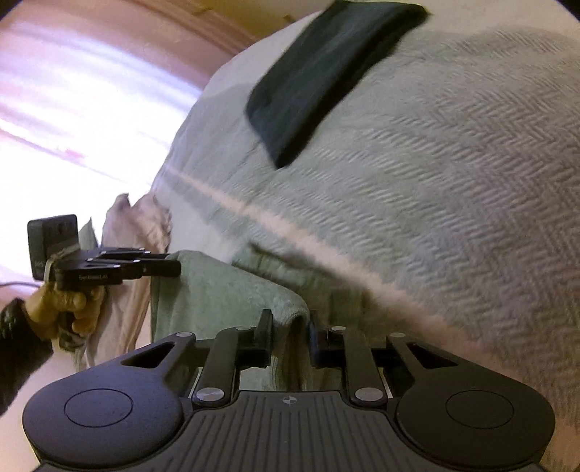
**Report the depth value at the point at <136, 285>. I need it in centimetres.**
It's 71.2 centimetres away.

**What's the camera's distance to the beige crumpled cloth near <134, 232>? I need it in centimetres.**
Looks like 70.1 centimetres.

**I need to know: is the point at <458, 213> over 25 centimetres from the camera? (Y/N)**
N

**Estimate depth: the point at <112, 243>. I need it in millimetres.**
Roughly 724 millimetres from the viewpoint.

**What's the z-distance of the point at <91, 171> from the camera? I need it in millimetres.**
About 1243 millimetres.

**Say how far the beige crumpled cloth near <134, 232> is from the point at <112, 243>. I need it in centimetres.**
Around 11.1 centimetres, point to point.

